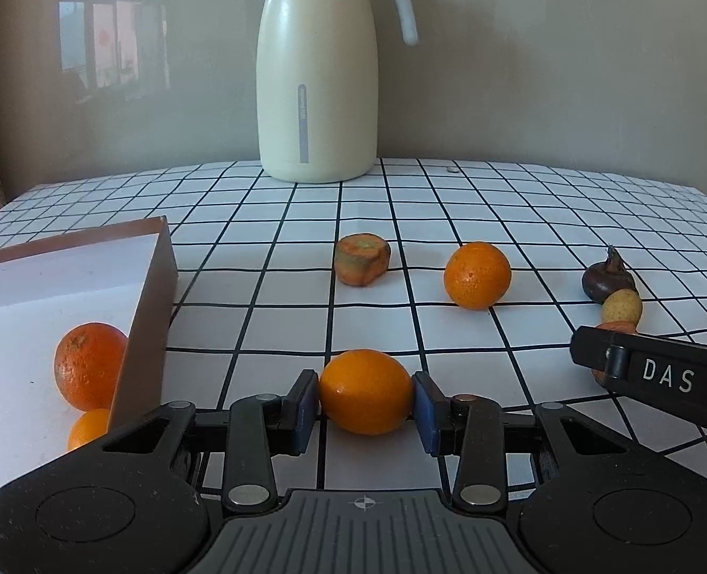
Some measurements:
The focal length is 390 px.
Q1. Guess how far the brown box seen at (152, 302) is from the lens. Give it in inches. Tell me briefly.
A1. About 6.8 inches from the camera.

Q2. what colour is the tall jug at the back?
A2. The jug is cream coloured.

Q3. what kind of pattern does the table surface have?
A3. It's a white surface with a grid of black lines.

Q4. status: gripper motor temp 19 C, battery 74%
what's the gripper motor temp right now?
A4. The gripper motor is at 19 C.

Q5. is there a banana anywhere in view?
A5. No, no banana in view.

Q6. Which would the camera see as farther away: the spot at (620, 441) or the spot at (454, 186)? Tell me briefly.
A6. The spot at (454, 186), it's more distant.

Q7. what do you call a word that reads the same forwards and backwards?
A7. It's called a palindrome.

